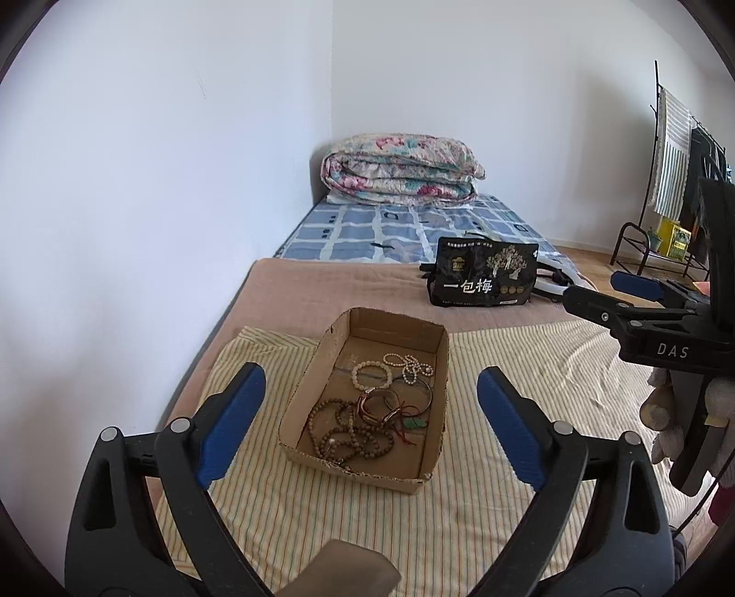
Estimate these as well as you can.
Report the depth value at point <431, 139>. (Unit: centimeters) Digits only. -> 112.5
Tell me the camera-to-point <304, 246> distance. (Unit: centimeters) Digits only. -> 84.6
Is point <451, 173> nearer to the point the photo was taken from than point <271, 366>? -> no
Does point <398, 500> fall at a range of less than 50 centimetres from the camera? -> yes
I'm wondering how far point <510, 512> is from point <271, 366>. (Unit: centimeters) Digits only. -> 39.8
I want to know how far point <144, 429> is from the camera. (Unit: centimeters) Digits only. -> 27.8
